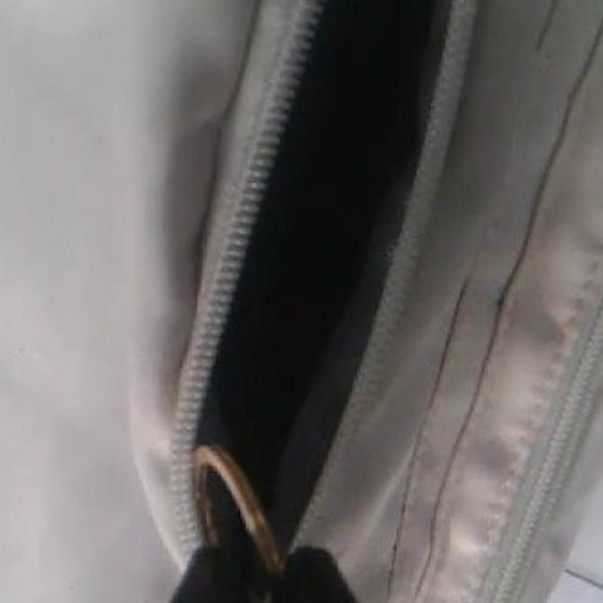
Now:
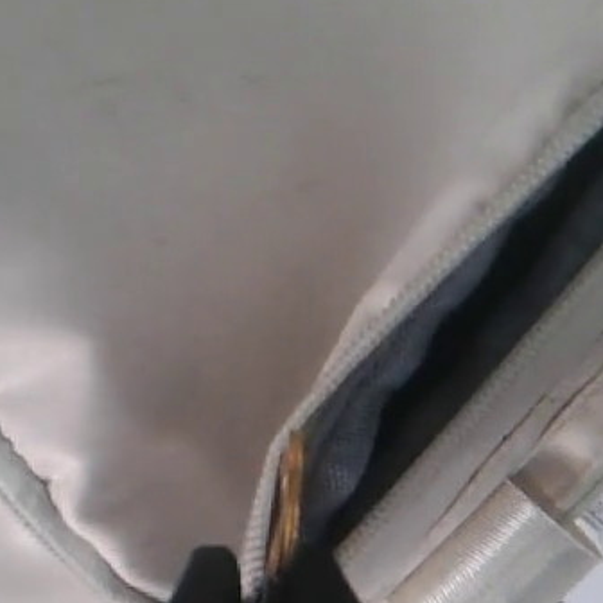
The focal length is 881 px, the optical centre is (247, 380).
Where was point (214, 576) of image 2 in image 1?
on the gripper
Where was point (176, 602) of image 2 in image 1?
on the gripper
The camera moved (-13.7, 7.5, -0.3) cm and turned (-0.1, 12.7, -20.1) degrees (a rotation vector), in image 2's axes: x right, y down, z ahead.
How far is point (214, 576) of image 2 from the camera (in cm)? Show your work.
Match in image 1: it moves with the camera, so can't triangulate
Depth by eye ~ 10.4 cm
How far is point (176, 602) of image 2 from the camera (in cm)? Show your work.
Match in image 1: it moves with the camera, so can't triangulate
Depth by eye ~ 9.9 cm
